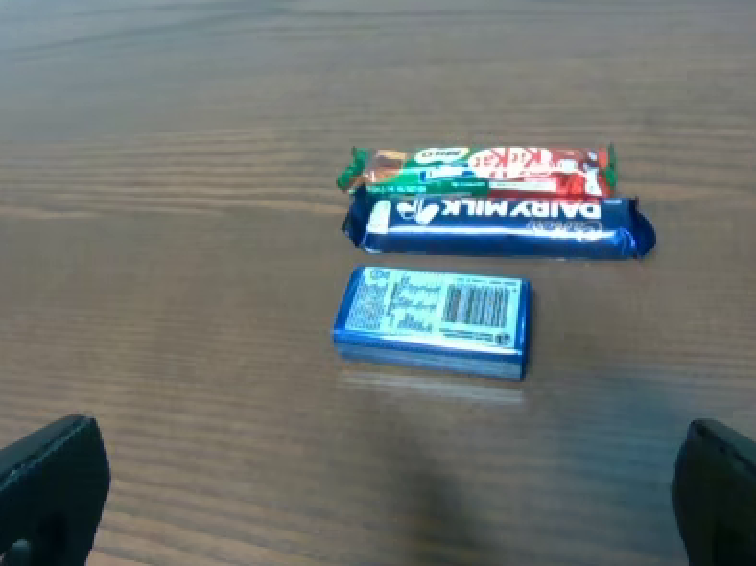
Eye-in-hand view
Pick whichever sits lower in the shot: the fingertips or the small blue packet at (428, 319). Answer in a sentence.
In the shot, the fingertips appear lower than the small blue packet at (428, 319).
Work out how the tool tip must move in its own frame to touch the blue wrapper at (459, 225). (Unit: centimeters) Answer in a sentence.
It's 3.5 cm to the right, 5.4 cm down and 19.4 cm forward.
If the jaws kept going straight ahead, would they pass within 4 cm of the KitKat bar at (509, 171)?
no
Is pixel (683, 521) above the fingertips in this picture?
No.
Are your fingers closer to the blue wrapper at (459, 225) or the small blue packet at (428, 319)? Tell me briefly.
the small blue packet
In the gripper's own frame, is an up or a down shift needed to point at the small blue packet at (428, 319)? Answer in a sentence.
You'd move down.
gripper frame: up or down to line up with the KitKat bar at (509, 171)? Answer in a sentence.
In the gripper's frame, the vertical direction toward the KitKat bar at (509, 171) is down.
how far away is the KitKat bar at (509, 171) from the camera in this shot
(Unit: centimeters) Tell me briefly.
30.9 cm or so.
